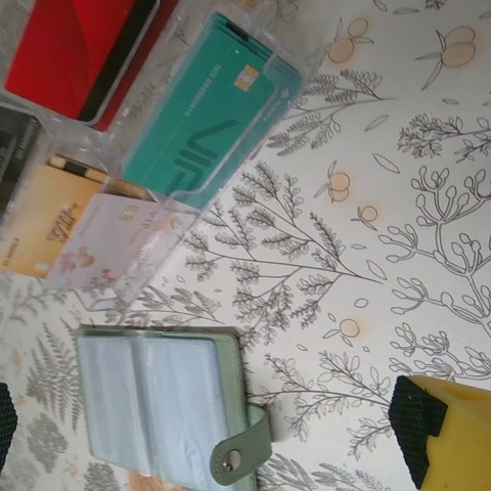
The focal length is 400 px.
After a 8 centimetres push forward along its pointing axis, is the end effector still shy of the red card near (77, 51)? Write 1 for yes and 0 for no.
1
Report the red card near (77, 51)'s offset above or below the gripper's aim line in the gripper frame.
In the gripper frame, the vertical correction needed to align with the red card near (77, 51) is 7.5 centimetres up.
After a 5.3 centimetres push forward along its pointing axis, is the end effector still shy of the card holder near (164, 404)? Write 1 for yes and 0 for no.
1
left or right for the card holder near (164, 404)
To grasp the card holder near (164, 404), the jaws have to slide left.
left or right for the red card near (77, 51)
To grasp the red card near (77, 51), the jaws have to slide left.
